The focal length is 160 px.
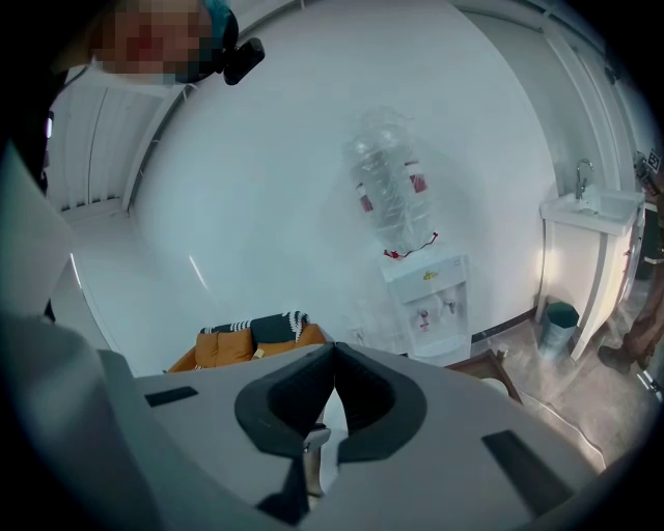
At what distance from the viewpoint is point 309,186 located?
72.8 cm

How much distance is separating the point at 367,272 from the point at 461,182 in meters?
0.649

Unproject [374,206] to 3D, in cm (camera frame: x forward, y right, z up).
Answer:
(49.9, 13.0, 20.4)

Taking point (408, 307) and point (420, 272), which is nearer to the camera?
point (420, 272)

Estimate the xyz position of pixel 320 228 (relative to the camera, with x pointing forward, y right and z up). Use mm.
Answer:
(793, -80, 199)

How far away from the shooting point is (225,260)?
1018mm

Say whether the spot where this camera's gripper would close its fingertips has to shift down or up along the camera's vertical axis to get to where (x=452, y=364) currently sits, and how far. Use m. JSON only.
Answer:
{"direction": "down", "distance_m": 0.184}

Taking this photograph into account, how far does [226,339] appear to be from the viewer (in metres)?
1.111

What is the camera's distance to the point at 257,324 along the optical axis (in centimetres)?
109.0

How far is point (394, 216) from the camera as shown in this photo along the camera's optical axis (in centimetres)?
47.1

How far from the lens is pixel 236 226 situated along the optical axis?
0.903 m

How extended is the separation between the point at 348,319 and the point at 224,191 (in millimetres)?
1164

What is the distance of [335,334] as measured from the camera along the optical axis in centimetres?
102.5

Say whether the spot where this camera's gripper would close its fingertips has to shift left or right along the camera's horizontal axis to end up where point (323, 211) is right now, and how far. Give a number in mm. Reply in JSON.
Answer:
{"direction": "left", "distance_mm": 55}

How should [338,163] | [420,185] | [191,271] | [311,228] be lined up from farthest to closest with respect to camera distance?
[191,271]
[311,228]
[338,163]
[420,185]

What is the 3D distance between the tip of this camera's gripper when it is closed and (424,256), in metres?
0.517

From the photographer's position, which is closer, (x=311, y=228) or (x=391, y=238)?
(x=391, y=238)

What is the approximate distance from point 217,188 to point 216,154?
0.241m

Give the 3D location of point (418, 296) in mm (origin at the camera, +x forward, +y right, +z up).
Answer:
(489, 282, -99)

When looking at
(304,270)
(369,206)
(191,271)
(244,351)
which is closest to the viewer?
(369,206)

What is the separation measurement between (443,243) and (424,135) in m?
0.507

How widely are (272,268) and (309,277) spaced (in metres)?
0.255

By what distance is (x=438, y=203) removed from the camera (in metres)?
0.616

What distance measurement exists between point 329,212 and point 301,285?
18.44 inches

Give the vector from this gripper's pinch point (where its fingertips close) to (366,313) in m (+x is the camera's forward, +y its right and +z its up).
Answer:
(0.804, 0.196, -0.230)

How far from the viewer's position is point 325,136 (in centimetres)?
62.5

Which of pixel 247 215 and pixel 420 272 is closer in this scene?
pixel 420 272
